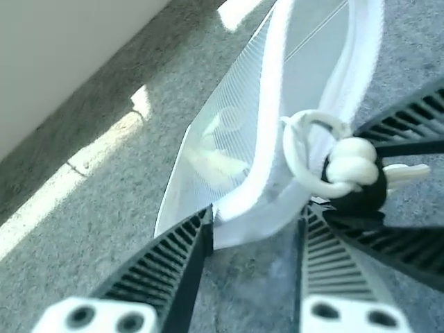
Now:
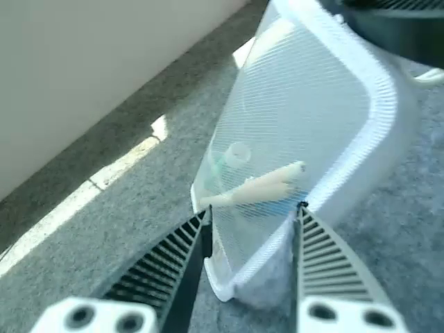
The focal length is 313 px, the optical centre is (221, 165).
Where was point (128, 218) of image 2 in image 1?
[113, 207]
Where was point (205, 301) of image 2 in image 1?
[201, 301]
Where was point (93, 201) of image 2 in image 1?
[73, 187]
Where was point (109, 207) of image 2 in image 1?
[92, 194]
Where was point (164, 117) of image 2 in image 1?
[144, 88]
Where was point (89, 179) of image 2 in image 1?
[67, 162]
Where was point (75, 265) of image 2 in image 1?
[59, 260]
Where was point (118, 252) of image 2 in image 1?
[104, 245]
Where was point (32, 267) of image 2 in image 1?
[14, 262]
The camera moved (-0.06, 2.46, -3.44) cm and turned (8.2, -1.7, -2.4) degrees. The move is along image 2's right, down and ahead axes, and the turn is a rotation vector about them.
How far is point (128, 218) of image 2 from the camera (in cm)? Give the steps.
In image 1: (113, 207)
Lens distortion: small
Without the rotation = (113, 207) rotated by (-8.2, 1.7, 2.4) degrees = (118, 249)
Disparity in y = 249 - 218 = 31 px
Pixels from centre = 249 - 165 = 84 px
Depth = (focal length × move down - pixels from centre × move ahead) / disparity = (313 × 2.46 - 84 × (-3.44)) / 31 = (769.98 - (-288.96)) / 31 = 1058.94 / 31 = 34.2 cm
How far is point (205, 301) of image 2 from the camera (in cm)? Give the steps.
In image 1: (201, 301)
Lens distortion: small
Without the rotation = (201, 301) rotated by (-8.2, 1.7, 2.4) degrees = (202, 357)
Disparity in y = 357 - 301 = 56 px
Pixels from centre = 357 - 165 = 192 px
Depth = (focal length × move down - pixels from centre × move ahead) / disparity = (313 × 2.46 - 192 × (-3.44)) / 56 = (769.98 - (-660.48)) / 56 = 1430.46 / 56 = 25.5 cm
